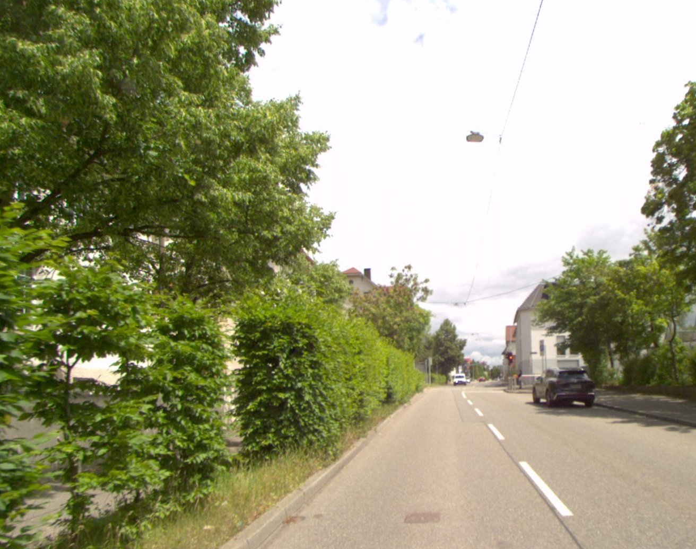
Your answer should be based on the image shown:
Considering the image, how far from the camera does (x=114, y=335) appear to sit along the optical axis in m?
3.55

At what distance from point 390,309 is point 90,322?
20634 mm

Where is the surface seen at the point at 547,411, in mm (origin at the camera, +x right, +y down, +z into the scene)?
(7328, 4908, 16106)

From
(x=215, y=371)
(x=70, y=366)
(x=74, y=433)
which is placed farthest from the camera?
(x=215, y=371)

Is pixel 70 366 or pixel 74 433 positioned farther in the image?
pixel 74 433

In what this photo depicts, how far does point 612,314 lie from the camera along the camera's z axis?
24.1 meters

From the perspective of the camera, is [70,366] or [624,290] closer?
[70,366]

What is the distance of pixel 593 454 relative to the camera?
7716mm

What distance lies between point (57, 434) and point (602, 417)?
14.4m

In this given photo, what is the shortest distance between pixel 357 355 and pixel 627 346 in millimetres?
22784

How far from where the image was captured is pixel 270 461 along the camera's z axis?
6.83 metres

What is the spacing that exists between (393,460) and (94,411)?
19.5 feet

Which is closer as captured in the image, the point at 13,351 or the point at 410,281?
the point at 13,351

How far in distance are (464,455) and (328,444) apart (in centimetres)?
276

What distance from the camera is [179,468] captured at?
471 cm

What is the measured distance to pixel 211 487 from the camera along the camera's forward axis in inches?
193

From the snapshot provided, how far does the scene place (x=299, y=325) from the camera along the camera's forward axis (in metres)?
7.07

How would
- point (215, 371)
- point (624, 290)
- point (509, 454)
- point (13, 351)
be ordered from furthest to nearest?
point (624, 290) > point (509, 454) > point (215, 371) > point (13, 351)

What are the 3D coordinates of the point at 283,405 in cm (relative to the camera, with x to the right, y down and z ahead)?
(-85, 185, 686)

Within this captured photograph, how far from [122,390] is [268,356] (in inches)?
112

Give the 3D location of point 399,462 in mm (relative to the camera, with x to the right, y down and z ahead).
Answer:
(974, 3498, 8584)

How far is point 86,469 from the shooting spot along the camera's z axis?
3.63 metres

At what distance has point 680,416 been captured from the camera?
11811mm
